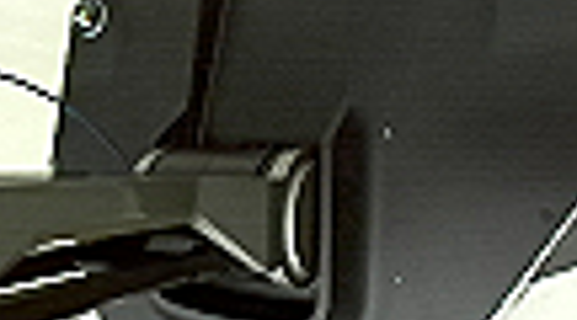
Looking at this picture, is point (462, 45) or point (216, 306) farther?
point (216, 306)

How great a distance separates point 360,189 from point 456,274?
0.352ft

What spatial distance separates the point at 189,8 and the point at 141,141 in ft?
0.559

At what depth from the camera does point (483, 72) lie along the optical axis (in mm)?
409

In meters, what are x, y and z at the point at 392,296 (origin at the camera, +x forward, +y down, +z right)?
(0.413, 0.117, 0.090)

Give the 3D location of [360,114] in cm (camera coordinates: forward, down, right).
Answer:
(44.5, -4.2, 6.7)

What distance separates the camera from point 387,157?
43.0 cm

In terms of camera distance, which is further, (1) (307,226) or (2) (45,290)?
(1) (307,226)

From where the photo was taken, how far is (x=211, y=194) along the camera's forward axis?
332mm

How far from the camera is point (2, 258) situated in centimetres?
20.4

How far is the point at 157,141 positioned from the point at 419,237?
313 mm

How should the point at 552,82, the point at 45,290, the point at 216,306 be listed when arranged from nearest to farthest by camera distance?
the point at 45,290, the point at 552,82, the point at 216,306

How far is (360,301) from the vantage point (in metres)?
0.419

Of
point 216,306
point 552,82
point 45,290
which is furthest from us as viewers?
point 216,306

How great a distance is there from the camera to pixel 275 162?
40.5cm

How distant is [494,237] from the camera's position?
38.9 centimetres

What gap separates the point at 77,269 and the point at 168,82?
30.9cm

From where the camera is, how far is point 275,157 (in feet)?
1.347

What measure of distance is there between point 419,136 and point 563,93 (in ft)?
0.392

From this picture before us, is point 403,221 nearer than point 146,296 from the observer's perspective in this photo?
Yes

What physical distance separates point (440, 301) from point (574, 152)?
0.161 meters

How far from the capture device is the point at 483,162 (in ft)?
1.314

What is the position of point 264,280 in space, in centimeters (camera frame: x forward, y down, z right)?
(46.4, 11.4, -2.2)
